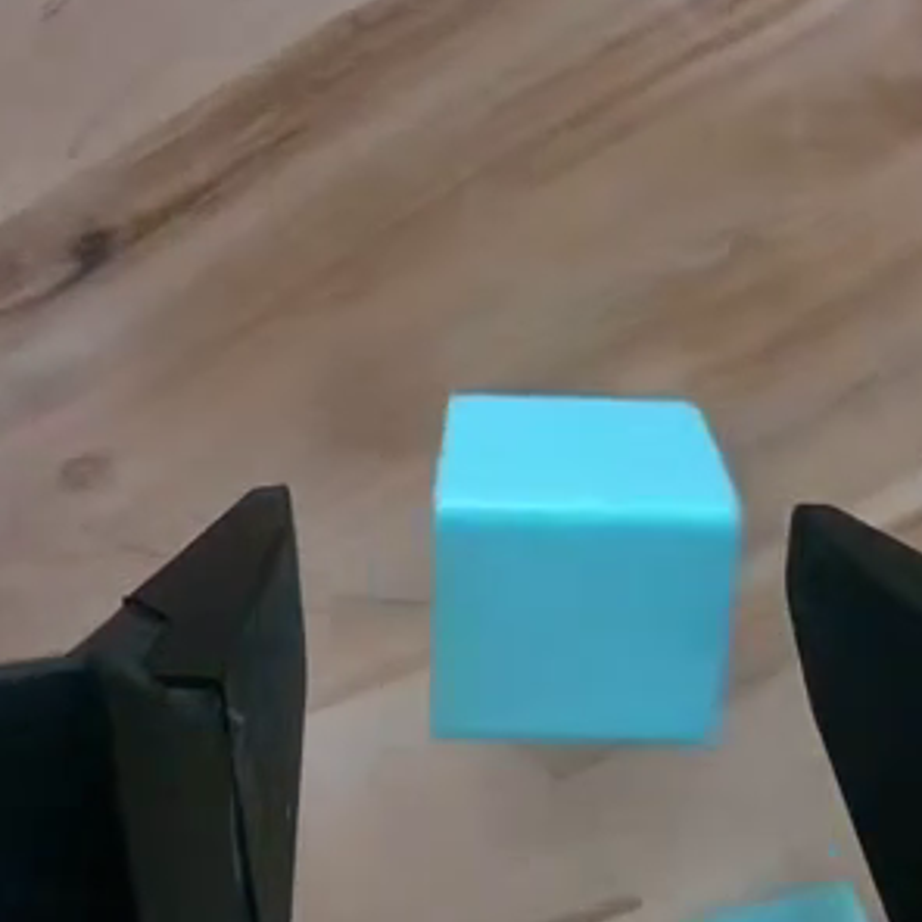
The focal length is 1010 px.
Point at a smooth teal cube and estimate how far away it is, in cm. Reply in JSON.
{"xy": [587, 515], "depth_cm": 9.7}
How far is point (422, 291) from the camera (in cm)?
12.3
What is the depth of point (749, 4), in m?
0.112
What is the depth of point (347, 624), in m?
0.140
